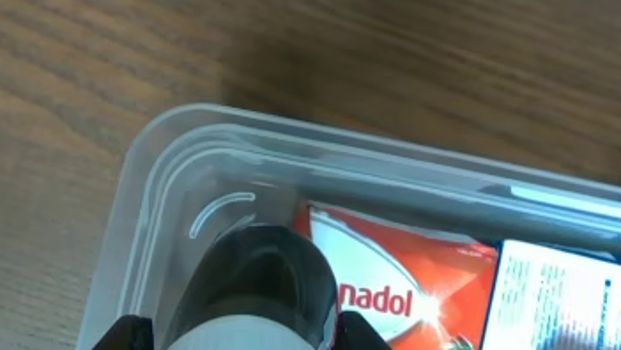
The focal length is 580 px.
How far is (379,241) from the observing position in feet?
0.696

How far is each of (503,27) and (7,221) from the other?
0.753ft

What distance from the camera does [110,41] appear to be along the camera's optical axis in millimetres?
233

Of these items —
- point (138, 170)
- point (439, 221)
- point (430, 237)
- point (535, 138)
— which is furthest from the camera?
point (535, 138)

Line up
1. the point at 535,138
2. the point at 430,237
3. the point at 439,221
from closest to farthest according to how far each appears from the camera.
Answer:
the point at 430,237, the point at 439,221, the point at 535,138

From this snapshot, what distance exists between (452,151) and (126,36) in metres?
0.148

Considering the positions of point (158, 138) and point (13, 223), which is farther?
point (13, 223)

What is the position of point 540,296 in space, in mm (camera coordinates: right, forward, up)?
(81, 223, -43)

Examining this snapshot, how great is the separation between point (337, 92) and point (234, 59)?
4.6cm

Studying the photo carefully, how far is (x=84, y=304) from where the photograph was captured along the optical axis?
223 millimetres

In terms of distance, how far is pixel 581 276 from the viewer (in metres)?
0.228

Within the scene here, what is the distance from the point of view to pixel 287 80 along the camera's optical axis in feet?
0.810

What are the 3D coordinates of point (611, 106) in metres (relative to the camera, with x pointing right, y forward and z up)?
(0.131, 0.274, 0.031)

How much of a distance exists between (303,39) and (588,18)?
13.1 cm

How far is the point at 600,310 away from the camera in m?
0.228

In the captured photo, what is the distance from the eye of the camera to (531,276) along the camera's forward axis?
0.733 ft

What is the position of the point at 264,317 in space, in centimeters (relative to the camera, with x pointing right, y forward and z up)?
(-0.7, 8.0, -2.0)

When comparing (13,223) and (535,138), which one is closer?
(13,223)

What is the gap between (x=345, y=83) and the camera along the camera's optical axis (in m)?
0.251

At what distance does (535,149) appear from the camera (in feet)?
0.870

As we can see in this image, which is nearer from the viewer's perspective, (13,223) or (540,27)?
(13,223)

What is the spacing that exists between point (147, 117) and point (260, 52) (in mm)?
56

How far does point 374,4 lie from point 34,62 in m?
0.149
